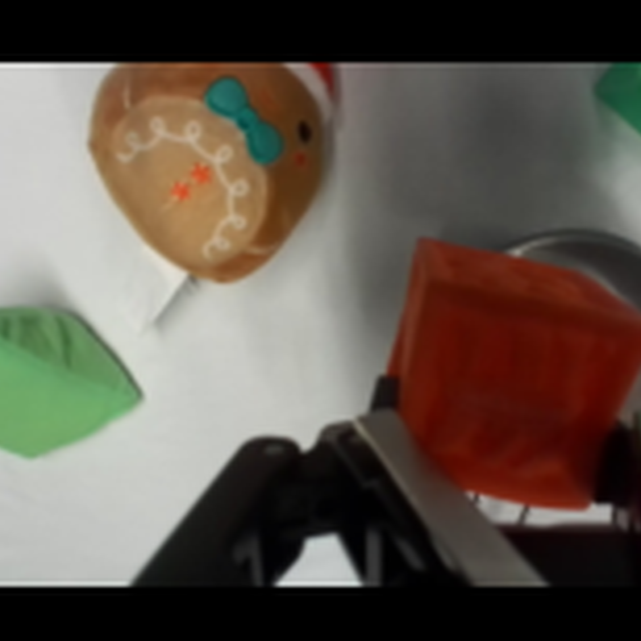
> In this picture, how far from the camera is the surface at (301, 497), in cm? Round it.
10 cm
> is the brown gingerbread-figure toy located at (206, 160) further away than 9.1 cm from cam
yep
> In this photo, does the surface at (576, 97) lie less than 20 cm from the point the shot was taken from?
nope
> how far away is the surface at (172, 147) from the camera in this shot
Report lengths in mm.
199 mm
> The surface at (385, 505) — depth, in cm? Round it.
9 cm
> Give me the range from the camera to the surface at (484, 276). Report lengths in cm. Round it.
12 cm
